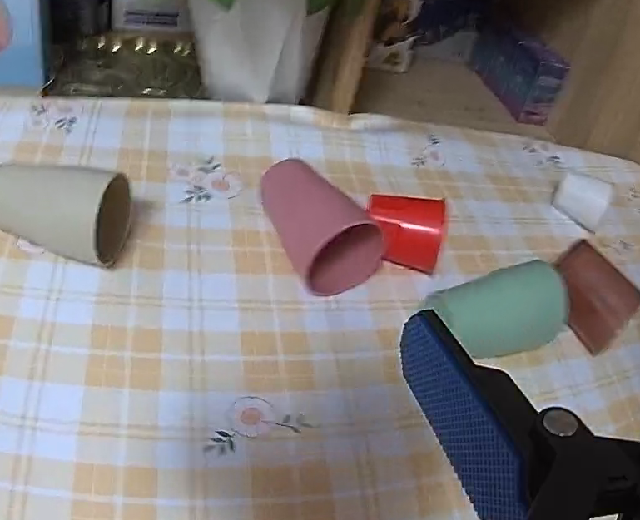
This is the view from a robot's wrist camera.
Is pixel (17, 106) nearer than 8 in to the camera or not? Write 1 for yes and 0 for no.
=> 0
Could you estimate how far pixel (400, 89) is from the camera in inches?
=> 29.4 in
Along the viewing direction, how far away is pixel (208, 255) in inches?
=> 15.9 in
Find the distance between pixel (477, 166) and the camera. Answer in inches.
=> 23.6 in
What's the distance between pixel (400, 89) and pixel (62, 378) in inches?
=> 24.8 in
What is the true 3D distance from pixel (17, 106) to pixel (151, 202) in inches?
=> 8.6 in
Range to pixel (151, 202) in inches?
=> 16.7 in
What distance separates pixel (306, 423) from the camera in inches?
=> 13.0 in
